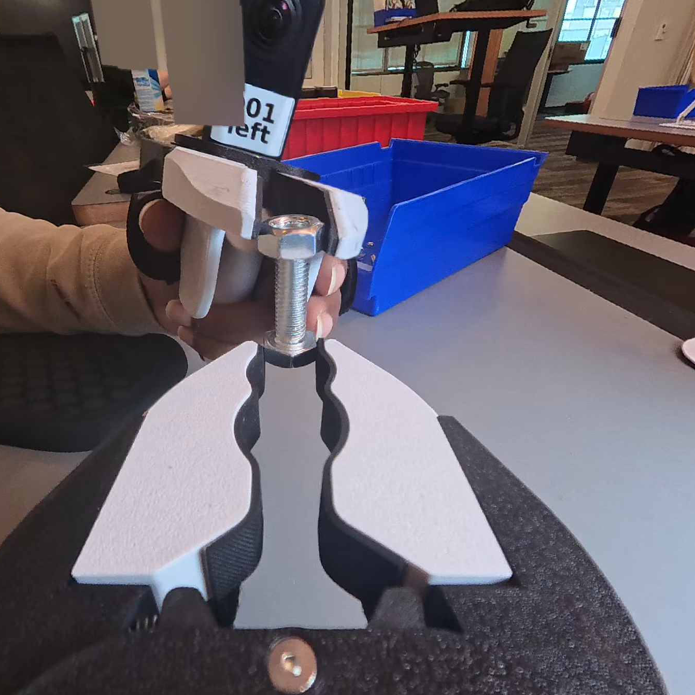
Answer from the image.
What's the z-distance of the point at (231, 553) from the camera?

About 6.5 centimetres.

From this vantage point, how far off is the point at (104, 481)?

It's about 7.1 centimetres away.

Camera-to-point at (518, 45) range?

Roughly 339.7 centimetres from the viewpoint.

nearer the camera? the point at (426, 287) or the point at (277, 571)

The point at (277, 571) is nearer the lens.

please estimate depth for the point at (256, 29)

Around 19.5 centimetres.

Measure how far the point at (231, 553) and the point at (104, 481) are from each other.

Roughly 2.8 centimetres in a straight line.

